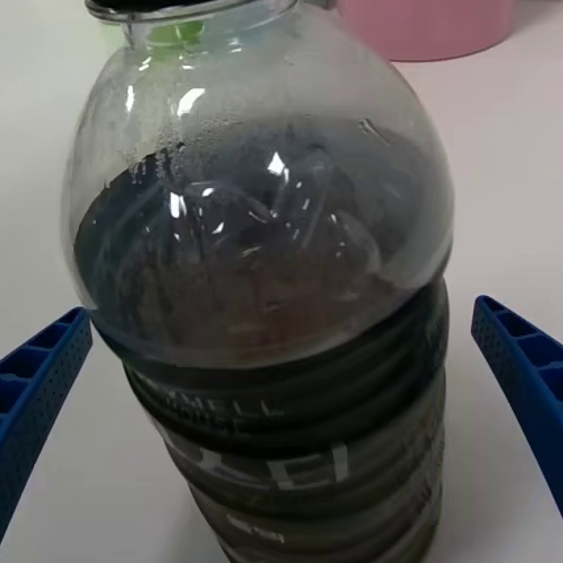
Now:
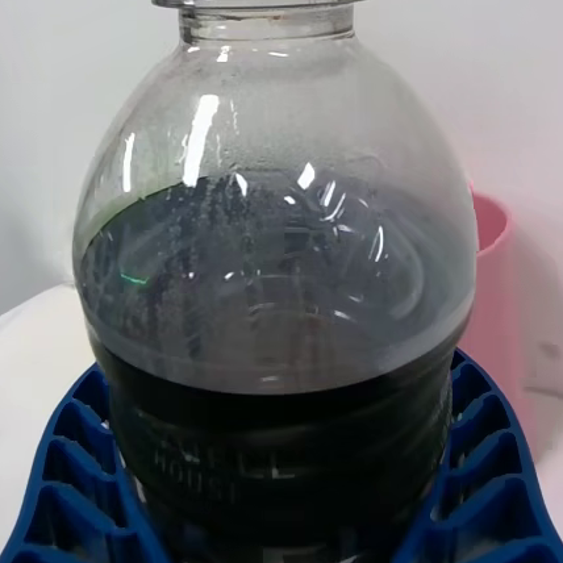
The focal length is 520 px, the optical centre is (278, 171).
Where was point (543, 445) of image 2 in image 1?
[521, 25]
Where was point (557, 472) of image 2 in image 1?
[532, 36]
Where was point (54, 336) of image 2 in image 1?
[11, 6]
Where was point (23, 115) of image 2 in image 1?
out of view
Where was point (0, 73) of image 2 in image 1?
out of view
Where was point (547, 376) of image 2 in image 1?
out of view
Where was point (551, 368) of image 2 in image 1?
out of view
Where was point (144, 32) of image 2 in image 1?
out of view
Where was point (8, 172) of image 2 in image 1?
out of view
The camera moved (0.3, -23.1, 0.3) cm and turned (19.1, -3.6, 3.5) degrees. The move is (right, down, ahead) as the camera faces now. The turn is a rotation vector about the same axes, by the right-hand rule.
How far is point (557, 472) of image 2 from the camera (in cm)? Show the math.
In image 1: (532, 36)
Lens distortion: too large to triangulate
Depth by eye ≈ 42.2 cm
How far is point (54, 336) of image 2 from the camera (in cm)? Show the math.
In image 1: (11, 6)
Lens distortion: small
Without the rotation = (11, 6) rotated by (-19.1, 3.6, -3.5) degrees = (57, 201)
Disparity in y = 201 - 336 = -135 px
Pixels from centre = 201 - 171 = 30 px
Depth = (focal length × move down - pixels from centre × move ahead) / disparity = (520 × (-23.1) - 30 × 0.3) / (-135) = (-12012 - 9) / (-135) = -12021 / (-135) = 89.0 cm
